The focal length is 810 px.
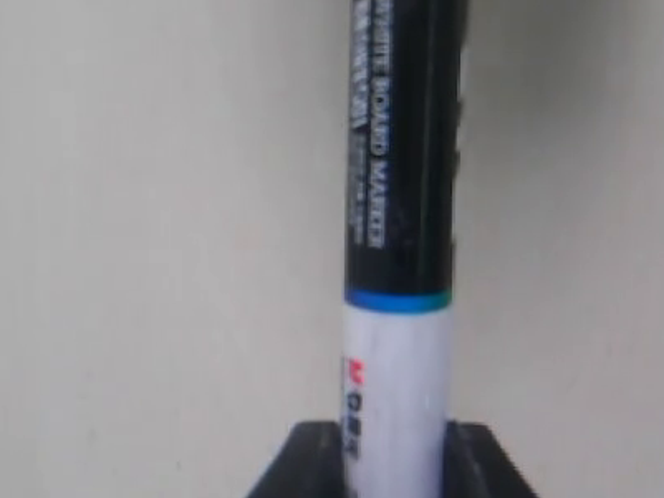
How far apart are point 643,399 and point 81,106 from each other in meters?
0.127

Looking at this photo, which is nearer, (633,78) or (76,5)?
(633,78)

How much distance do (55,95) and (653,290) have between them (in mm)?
124

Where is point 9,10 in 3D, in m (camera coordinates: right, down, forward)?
(-0.063, -0.047, 0.168)

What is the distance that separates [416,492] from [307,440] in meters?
0.016

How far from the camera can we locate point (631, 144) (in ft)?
0.471

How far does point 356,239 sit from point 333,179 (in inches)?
2.48

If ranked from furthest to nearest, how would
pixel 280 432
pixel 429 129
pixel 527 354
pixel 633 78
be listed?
pixel 280 432
pixel 527 354
pixel 633 78
pixel 429 129

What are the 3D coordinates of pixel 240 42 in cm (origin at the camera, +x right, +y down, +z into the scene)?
(-1.7, -3.9, 15.7)

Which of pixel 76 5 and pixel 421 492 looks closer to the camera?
pixel 421 492

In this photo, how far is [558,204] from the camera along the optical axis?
0.492 ft

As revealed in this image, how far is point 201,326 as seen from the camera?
0.179 m

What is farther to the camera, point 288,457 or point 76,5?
point 76,5

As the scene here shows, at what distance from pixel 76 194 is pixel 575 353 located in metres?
0.108

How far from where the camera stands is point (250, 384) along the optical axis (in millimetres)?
181

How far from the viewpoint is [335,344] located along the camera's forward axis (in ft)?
0.565

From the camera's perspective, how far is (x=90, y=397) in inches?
7.61

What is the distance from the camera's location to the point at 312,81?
15.6cm

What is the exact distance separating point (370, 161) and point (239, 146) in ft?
0.239

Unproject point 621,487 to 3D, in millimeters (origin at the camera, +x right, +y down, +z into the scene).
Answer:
(60, 49, 165)

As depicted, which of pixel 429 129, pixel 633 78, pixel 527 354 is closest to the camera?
pixel 429 129

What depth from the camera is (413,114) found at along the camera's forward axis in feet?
0.303

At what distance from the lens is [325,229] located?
0.540 ft
